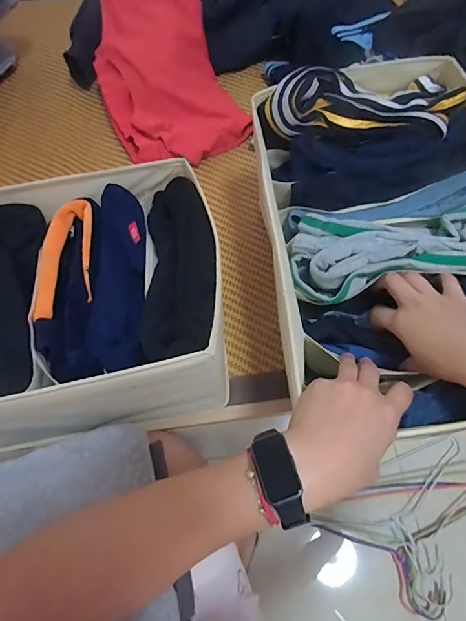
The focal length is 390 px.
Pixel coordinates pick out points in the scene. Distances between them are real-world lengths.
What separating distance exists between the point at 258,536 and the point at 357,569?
1596 mm

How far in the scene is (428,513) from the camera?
73.3 centimetres

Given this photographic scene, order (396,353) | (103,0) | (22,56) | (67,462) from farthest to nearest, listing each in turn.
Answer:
(22,56) > (103,0) > (396,353) > (67,462)

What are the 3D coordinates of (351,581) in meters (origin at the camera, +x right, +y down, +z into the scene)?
(0.597, 1.362, 1.958)

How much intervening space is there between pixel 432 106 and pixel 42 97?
0.801 metres

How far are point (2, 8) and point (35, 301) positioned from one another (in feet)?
2.359

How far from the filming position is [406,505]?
750 mm

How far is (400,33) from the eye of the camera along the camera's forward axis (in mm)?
646

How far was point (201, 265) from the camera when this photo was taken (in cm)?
37.8

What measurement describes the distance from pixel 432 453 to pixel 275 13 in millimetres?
928

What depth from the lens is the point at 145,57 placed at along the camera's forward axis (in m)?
0.685

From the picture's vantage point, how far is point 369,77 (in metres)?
0.471

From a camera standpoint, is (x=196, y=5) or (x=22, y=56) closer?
(x=196, y=5)

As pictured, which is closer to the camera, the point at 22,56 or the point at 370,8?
the point at 370,8

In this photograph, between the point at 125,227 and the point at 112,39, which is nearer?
the point at 125,227

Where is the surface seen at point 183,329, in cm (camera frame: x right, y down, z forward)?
(-4.4, 1.7, 35.0)

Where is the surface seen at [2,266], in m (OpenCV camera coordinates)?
(-0.251, -0.048, 0.425)

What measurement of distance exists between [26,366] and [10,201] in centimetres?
19.4

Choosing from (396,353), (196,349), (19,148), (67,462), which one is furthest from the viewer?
(19,148)

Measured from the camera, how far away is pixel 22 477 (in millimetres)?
361

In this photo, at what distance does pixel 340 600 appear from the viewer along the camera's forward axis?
1.928m

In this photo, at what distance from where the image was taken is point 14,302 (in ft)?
1.338

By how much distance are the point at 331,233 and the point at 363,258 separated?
0.046 meters
